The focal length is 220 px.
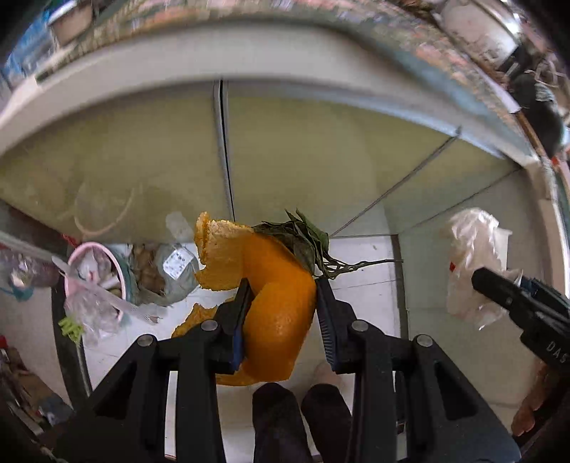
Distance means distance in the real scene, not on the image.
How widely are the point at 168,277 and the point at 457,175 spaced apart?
872mm

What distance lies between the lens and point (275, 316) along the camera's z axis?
84 millimetres

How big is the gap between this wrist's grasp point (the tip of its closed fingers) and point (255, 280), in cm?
2.5

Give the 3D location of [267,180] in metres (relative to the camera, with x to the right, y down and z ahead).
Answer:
(-0.033, -0.088, 0.376)

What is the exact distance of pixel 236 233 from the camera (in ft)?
0.415

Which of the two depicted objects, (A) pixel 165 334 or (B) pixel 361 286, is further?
(B) pixel 361 286

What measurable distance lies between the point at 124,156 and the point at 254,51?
23.6cm

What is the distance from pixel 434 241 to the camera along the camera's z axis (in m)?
0.642

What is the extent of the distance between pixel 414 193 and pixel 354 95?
14.64 inches

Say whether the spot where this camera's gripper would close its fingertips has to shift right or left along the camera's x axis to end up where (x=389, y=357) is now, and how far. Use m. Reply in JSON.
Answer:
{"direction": "right", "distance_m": 0.033}

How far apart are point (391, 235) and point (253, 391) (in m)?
0.878

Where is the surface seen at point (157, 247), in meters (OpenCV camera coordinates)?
(-0.450, 0.059, 0.674)

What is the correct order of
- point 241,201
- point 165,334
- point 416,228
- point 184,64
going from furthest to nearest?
point 416,228 > point 165,334 > point 241,201 > point 184,64

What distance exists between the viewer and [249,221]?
59.6cm

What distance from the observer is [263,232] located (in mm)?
131

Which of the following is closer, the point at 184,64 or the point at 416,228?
the point at 184,64

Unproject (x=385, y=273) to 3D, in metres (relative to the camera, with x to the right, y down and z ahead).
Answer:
(0.437, 0.188, 0.872)

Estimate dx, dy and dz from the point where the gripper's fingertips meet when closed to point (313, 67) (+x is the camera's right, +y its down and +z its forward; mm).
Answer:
(24, -175, 18)

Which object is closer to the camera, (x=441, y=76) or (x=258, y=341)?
(x=258, y=341)

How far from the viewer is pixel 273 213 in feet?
1.815

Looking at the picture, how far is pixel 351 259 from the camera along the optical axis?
2.798 ft

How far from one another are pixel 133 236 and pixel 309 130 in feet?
2.178

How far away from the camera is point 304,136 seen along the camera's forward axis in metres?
0.265

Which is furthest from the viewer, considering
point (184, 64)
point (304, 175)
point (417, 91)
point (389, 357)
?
point (304, 175)

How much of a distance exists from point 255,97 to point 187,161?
15.3cm

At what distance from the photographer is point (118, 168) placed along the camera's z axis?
10.23 inches

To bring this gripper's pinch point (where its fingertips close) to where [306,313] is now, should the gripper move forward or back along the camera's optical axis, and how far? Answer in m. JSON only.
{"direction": "back", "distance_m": 0.037}
